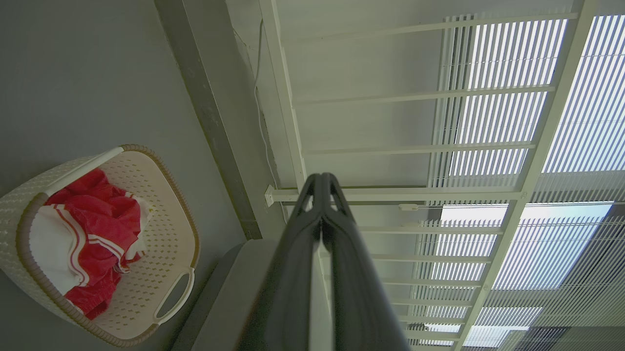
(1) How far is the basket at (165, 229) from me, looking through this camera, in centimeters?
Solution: 49.4
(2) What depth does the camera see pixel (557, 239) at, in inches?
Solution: 42.7
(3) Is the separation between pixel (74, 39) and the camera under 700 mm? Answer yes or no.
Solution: yes
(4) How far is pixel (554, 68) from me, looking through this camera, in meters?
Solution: 0.664
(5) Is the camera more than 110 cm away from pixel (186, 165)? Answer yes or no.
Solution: no
